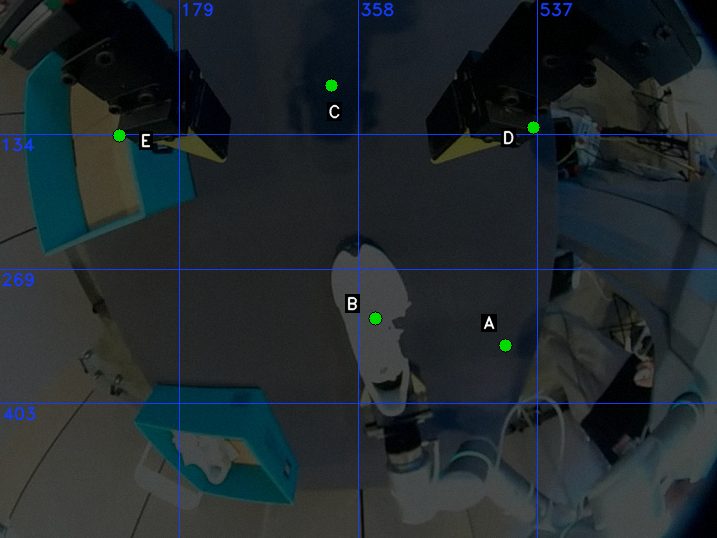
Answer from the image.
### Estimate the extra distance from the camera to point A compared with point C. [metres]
0.203 m

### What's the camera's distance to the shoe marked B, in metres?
0.390 m

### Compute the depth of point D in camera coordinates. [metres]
0.066 m

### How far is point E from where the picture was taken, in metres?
0.318 m

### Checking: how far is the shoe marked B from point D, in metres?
0.344 m

